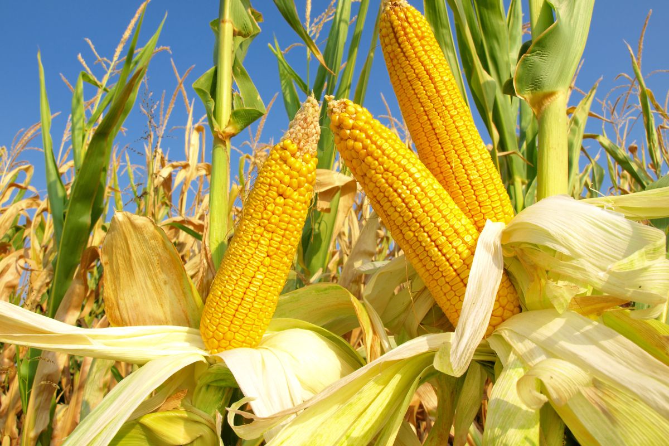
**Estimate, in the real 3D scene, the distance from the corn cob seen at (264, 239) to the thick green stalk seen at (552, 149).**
About 24.6 cm apart.

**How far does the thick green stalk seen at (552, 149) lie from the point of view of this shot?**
I'd estimate 49.2 cm.

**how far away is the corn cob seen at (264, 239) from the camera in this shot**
Maybe 46.9 cm.

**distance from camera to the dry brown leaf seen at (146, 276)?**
It's about 49.9 cm away.

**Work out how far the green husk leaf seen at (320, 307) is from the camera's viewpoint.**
The camera is 53.1 cm from the green husk leaf seen at (320, 307).

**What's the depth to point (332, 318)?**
It's 54.6 cm away.

